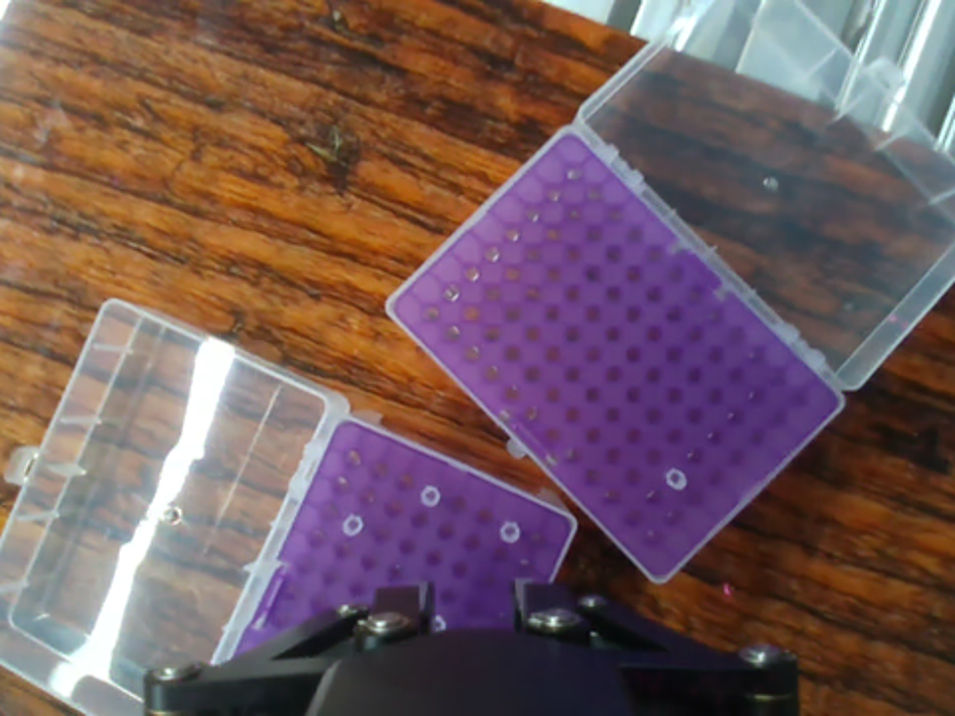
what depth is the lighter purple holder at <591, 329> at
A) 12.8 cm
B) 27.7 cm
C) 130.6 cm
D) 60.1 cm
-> B
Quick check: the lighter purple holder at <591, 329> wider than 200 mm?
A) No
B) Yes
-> A
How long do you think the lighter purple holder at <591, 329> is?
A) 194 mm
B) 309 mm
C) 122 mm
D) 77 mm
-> C
